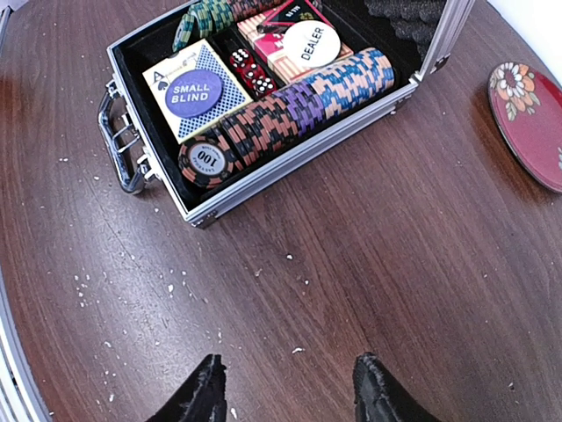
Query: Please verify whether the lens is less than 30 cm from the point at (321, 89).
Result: yes
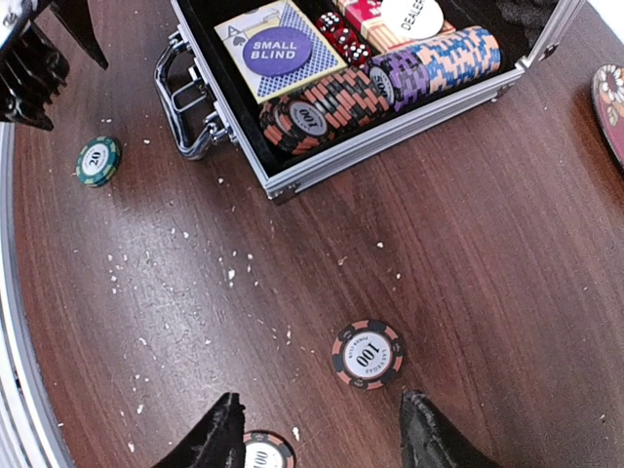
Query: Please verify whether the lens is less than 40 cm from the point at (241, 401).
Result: yes
